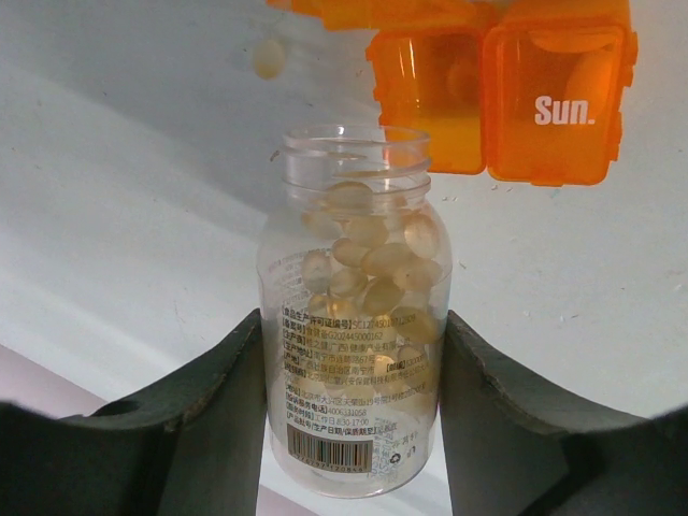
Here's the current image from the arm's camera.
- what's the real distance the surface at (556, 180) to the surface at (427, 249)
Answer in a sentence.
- Measured point to point, the surface at (556, 180) and the surface at (427, 249) are 3.9 cm apart.
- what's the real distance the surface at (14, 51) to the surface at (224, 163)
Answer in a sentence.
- Measured point to point, the surface at (14, 51) and the surface at (224, 163) are 10.3 cm apart.
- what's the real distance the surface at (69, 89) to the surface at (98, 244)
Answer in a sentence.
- Measured point to point, the surface at (69, 89) and the surface at (98, 244) are 12.3 cm apart.
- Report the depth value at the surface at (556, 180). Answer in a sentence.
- Looking through the camera, the surface at (556, 180) is about 11.4 cm away.
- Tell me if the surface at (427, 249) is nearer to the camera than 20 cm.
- Yep.
